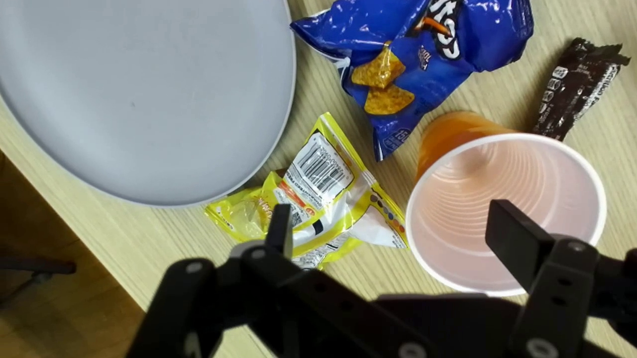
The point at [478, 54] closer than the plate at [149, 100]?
Yes.
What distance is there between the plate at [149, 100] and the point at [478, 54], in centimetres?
25.6 cm.
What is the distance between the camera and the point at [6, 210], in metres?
1.467 m.
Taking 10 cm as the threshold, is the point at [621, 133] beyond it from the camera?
Yes.
